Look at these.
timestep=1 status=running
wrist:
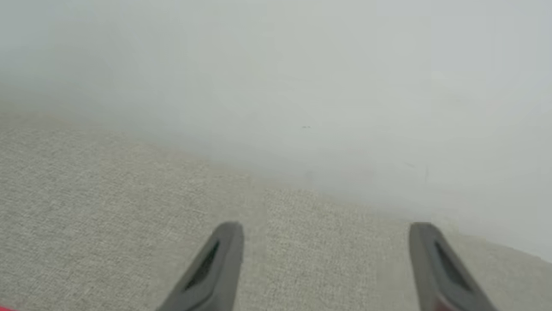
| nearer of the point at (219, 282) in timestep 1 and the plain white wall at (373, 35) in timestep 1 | the point at (219, 282) in timestep 1 |
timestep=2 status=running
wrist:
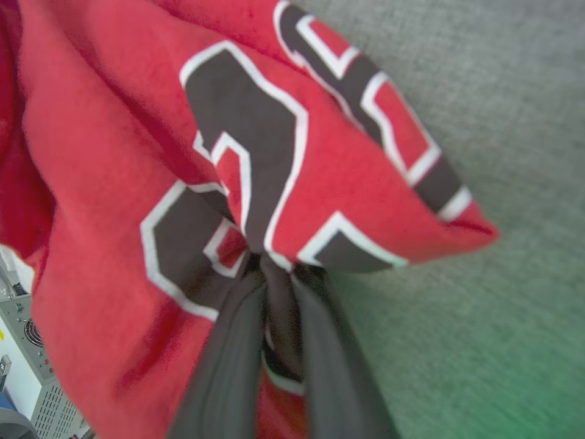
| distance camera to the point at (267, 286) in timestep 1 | 269 millimeters |
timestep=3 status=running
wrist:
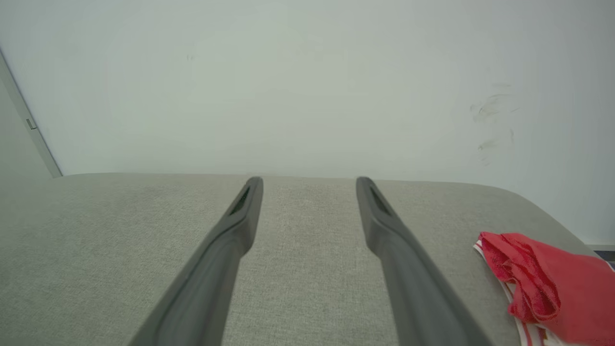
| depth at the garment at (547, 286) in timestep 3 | 186 millimeters |
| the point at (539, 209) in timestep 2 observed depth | 66 millimeters |
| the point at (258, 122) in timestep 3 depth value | 654 millimeters |
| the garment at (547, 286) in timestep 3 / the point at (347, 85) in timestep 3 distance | 506 millimeters |
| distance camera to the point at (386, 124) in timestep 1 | 514 millimeters |
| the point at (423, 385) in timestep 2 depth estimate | 82 millimeters |
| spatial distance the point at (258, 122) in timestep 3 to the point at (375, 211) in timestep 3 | 606 millimeters |
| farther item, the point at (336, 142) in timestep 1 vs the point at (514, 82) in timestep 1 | the point at (336, 142) in timestep 1 |
